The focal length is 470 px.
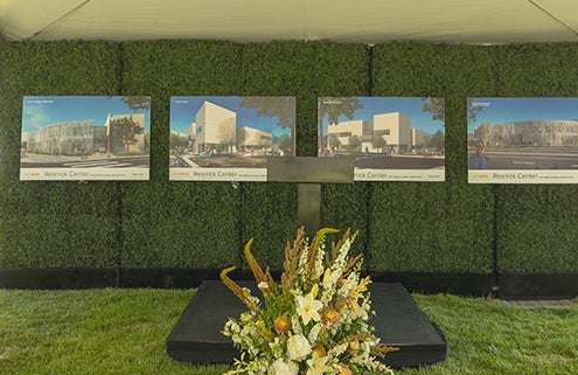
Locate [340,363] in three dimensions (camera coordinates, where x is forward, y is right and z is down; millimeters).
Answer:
(2552, 278, 942)

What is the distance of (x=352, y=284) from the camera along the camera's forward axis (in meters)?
2.57

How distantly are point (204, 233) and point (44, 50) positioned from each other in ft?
7.90

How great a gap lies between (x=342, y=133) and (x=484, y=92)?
148 centimetres

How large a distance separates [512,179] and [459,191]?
0.51 m

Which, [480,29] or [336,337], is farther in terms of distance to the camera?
[480,29]

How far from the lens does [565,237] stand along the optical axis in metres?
4.57

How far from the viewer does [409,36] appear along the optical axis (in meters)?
4.59

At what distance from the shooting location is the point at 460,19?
4.30 metres

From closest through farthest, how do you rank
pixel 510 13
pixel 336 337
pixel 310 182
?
pixel 336 337 < pixel 310 182 < pixel 510 13

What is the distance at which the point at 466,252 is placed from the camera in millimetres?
4666

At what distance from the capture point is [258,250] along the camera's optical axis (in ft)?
15.8

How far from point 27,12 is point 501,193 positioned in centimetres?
481

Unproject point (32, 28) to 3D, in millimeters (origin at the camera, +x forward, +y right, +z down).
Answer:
(4656, -2462, -1530)

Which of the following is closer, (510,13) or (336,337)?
(336,337)

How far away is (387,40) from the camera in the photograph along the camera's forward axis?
4.66m

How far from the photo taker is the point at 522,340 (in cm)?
341

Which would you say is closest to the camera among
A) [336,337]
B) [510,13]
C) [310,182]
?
[336,337]

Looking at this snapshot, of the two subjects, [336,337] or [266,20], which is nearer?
[336,337]

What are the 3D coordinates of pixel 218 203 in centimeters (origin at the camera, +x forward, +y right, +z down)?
(481, -70, 16)

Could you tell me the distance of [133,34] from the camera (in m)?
4.73

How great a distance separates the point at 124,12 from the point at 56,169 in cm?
168

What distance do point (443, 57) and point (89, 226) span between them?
12.9 feet
